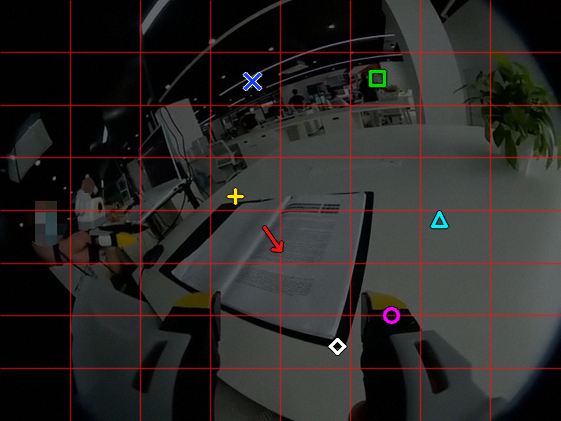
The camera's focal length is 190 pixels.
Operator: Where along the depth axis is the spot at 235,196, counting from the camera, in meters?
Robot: 0.647 meters
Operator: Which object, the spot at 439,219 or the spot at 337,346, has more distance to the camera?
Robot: the spot at 439,219
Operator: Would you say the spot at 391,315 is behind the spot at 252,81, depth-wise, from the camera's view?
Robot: no
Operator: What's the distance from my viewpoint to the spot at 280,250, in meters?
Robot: 0.308 meters
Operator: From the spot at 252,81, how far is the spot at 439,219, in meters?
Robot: 6.079 meters
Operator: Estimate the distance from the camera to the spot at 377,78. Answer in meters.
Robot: 4.464 meters
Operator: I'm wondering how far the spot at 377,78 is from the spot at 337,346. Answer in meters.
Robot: 7.070 meters
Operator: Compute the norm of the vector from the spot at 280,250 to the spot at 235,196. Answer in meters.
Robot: 0.403 meters
